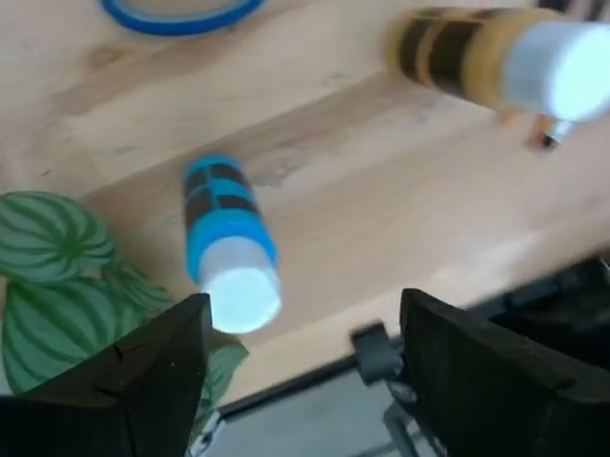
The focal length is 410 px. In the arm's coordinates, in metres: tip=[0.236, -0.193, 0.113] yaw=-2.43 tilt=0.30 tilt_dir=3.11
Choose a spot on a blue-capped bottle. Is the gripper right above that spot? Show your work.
Blue-capped bottle: pixel (225, 241)
Where the gripper would land: (252, 192)
Error right in the picture ≈ -0.015 m
Error up in the picture ≈ -0.004 m
Picture right, in the arm's axes = (cos(yaw), sin(yaw)) = (cos(-2.43), sin(-2.43)) = (-0.757, -0.653)
Picture up, in the arm's axes = (-sin(yaw), cos(yaw)) = (0.653, -0.757)
Move = error right × picture right + error up × picture up = -0.015 × (-0.757, -0.653) + (-0.004) × (0.653, -0.757) = (0.009, 0.013) m
New position = tip + move = (0.236, -0.193) + (0.009, 0.013) = (0.245, -0.180) m
Distance to move = √(0.009² + 0.013²) = 0.016 m
Lined up (within 0.02 m)? 0.016 < 0.02, so yes
